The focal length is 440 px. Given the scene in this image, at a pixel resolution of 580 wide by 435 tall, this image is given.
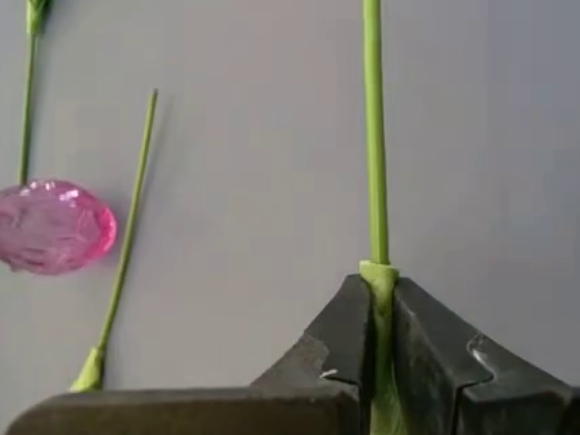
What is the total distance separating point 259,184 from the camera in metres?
0.29

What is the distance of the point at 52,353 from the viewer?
1.104ft

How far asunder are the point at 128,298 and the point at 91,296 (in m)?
0.03

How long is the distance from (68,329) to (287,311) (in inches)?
6.73

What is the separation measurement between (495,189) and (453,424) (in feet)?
0.67

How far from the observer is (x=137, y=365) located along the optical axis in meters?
0.31

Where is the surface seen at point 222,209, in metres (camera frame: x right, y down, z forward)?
(-0.043, -0.005, 0.294)

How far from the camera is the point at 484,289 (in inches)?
9.01

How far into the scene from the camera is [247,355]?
0.28m

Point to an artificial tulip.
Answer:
(374,111)

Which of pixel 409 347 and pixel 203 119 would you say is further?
pixel 203 119

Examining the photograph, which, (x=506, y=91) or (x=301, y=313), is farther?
(x=301, y=313)

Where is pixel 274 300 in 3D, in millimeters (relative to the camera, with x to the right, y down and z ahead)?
(-9, 51, 274)

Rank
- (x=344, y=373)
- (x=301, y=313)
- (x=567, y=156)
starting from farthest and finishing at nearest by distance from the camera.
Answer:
(x=301, y=313) → (x=567, y=156) → (x=344, y=373)

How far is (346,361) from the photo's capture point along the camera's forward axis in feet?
0.21

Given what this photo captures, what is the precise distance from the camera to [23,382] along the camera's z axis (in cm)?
34.4

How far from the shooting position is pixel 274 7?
29.3 centimetres

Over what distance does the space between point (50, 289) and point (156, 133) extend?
141 mm
